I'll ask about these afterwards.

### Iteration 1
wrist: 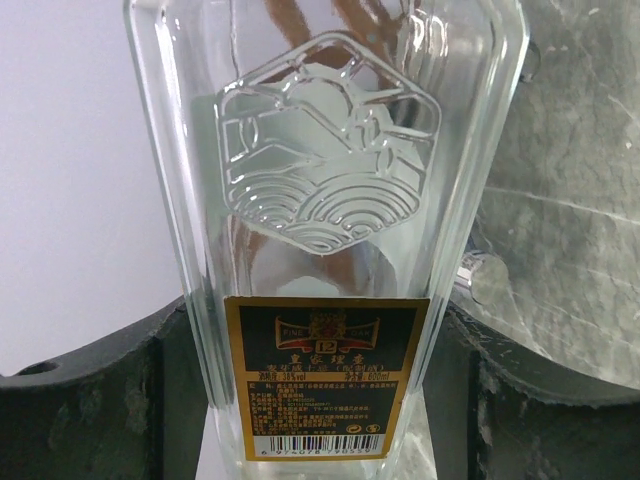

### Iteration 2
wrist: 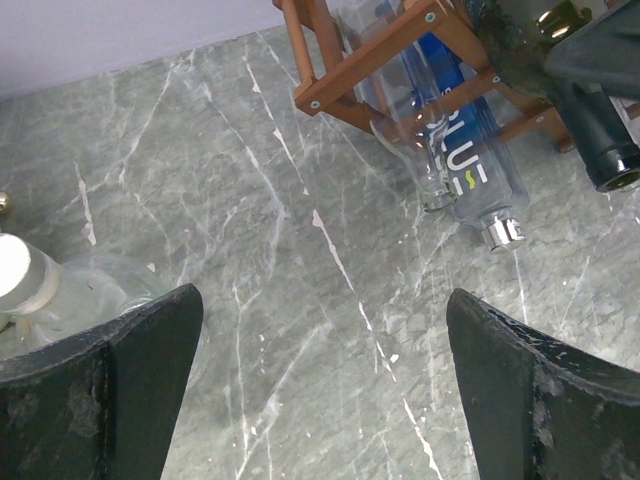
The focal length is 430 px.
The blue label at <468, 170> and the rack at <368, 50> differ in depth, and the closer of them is the rack.
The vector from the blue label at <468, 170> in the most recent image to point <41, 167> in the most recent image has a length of 45.4 centimeters.
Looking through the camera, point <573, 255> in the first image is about 30.6 centimeters away.
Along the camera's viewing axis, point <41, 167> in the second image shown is 48.8 centimeters out.
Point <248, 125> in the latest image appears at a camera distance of 51.5 centimeters.
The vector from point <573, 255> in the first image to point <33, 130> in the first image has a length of 60.8 centimeters.
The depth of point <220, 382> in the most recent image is 40.2 centimeters.
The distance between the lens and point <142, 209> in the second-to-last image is 58.8 centimeters.
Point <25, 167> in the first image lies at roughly 53.9 centimeters from the camera.
